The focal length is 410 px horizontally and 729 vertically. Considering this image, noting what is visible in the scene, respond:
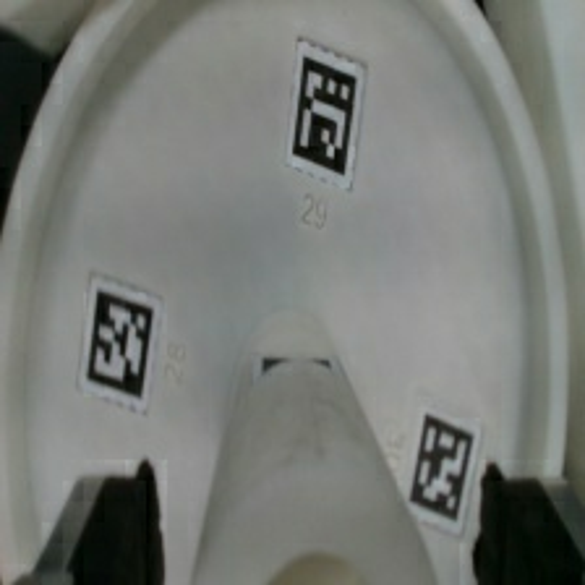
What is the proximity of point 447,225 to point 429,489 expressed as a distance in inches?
2.31

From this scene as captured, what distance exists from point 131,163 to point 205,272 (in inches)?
1.33

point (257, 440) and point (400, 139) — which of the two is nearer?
point (257, 440)

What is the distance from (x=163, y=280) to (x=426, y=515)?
11.4 centimetres

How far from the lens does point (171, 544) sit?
0.158m

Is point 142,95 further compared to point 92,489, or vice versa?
point 142,95

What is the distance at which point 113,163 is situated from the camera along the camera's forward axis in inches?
5.82

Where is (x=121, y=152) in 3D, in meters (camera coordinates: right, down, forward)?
(-0.063, -0.027, 0.148)

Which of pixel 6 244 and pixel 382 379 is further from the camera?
pixel 382 379

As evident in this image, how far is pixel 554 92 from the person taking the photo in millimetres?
134

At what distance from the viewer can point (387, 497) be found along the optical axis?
65mm

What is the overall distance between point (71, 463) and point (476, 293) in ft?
0.512

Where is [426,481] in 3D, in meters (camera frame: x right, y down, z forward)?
(0.052, 0.043, 0.163)

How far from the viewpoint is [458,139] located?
0.155 meters

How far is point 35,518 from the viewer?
0.148 meters

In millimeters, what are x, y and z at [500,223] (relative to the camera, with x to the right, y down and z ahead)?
(77, -14, 157)

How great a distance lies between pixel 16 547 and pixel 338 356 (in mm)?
118

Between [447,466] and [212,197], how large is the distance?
108mm

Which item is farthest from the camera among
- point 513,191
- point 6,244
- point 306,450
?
point 513,191

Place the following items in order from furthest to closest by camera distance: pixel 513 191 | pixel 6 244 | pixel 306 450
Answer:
pixel 513 191 → pixel 6 244 → pixel 306 450

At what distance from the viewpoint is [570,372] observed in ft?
0.498

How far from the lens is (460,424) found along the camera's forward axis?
16.2 cm

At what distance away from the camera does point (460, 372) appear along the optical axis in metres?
0.161
